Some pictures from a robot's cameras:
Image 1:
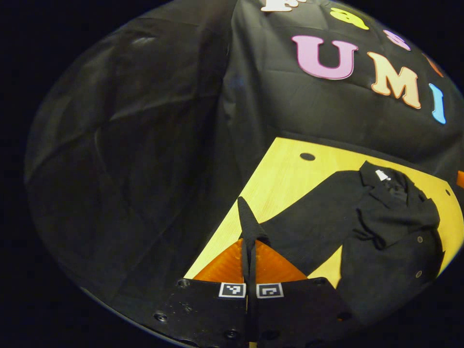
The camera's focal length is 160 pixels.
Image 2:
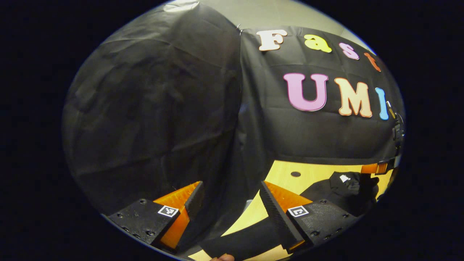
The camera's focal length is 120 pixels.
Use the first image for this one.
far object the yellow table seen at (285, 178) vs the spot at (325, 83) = The spot at (325, 83)
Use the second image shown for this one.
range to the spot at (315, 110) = 0.609 m
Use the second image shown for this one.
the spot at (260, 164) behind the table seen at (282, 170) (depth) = 0.406 m
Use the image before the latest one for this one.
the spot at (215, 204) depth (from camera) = 0.789 m
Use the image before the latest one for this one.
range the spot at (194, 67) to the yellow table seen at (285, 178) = 0.521 m
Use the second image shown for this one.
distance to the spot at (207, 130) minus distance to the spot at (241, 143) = -0.380 m
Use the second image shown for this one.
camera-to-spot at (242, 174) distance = 0.865 m
